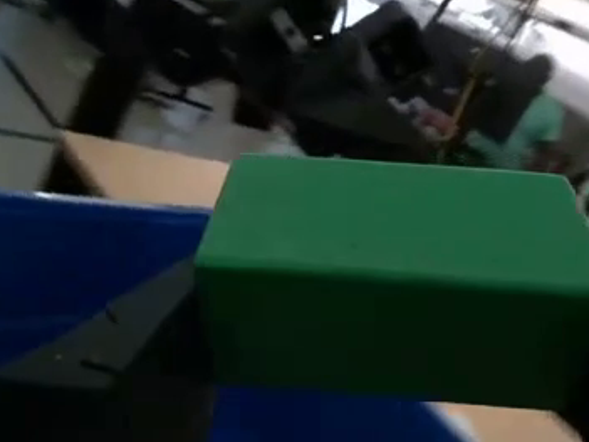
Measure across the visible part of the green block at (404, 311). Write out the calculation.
Actual size ≈ 4.0 cm
Edges: (398, 394), (415, 166)
Apparent size = √((415 - 398)² + (394 - 166)²) = 229 px
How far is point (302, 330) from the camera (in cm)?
8.7
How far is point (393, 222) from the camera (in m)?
0.090
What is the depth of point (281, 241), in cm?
8.6
